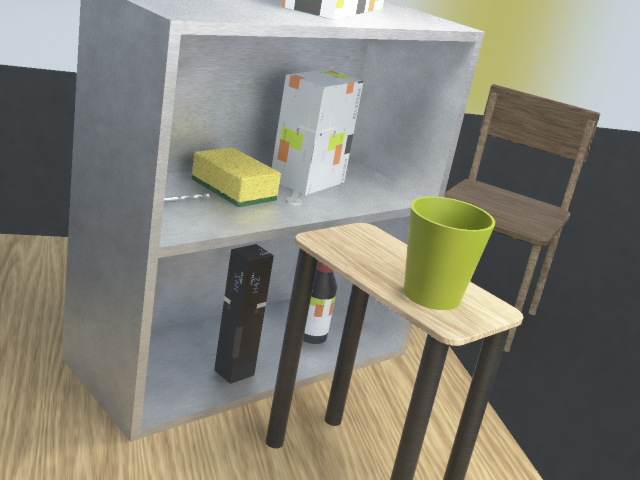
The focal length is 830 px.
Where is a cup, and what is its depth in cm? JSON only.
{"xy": [443, 250], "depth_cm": 83.7}
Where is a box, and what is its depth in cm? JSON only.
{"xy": [243, 312], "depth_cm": 113.4}
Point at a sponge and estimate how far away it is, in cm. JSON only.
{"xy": [235, 176], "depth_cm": 109.2}
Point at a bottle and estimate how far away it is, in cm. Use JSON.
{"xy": [320, 305], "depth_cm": 128.9}
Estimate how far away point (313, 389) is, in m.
1.225
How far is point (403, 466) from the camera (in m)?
0.897
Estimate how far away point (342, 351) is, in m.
1.107
